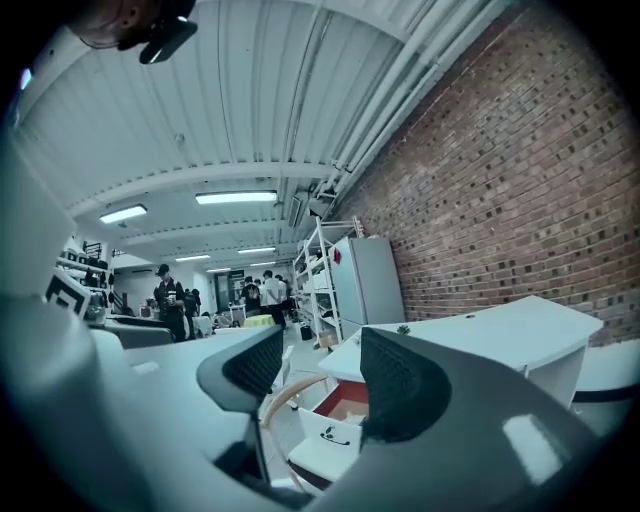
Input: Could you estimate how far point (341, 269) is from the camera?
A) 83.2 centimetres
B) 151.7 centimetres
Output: B
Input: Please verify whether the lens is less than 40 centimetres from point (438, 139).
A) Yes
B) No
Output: B
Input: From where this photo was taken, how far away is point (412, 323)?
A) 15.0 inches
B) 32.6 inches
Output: B
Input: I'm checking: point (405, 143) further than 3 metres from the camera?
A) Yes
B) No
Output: B
